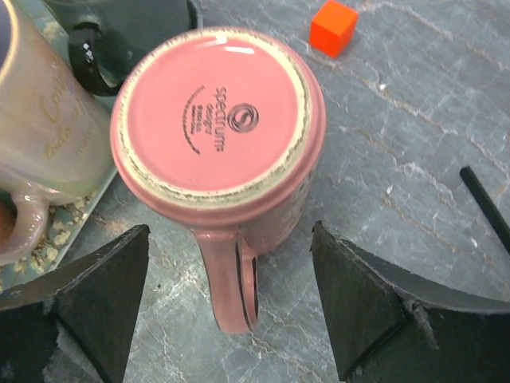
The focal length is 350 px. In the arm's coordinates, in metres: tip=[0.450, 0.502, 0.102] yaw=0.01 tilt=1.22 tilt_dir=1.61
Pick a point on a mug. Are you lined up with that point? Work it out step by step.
Mug: pixel (217, 139)
Going straight down, the gripper lands at: (229, 231)
Gap right in the image ≈ -0.002 m
Gap up in the image ≈ 0.028 m
Image right, in the arm's axes = (cos(yaw), sin(yaw)) = (cos(0.01), sin(0.01)) = (1.000, 0.010)
Image up, in the arm's axes = (-sin(yaw), cos(yaw)) = (-0.010, 1.000)
Move = gap right * image right + gap up * image up = -0.002 * (1.000, 0.010) + 0.028 * (-0.010, 1.000) = (-0.002, 0.028) m
Goal = tip + move = (0.450, 0.502) + (-0.002, 0.028) = (0.448, 0.530) m
Distance to move = sqrt((-0.002)^2 + 0.028^2) = 0.028 m
Lined up (within 0.02 m)? 0.028 >= 0.02, so no
